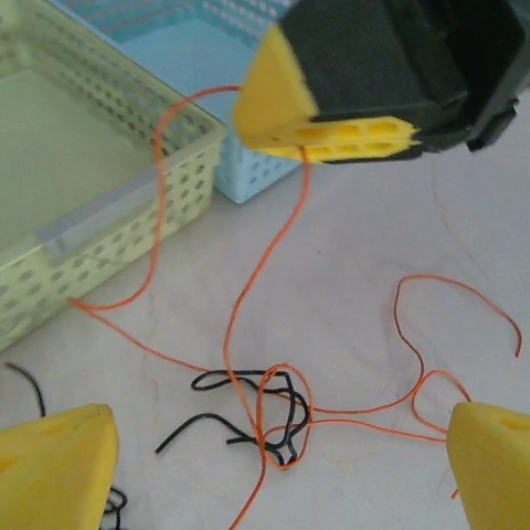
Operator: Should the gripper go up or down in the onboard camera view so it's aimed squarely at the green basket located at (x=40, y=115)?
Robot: Up
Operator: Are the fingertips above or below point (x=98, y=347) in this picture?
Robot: Below
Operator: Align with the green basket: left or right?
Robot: Left
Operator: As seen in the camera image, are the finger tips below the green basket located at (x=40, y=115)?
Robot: Yes
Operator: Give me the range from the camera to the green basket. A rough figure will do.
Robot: 40 centimeters
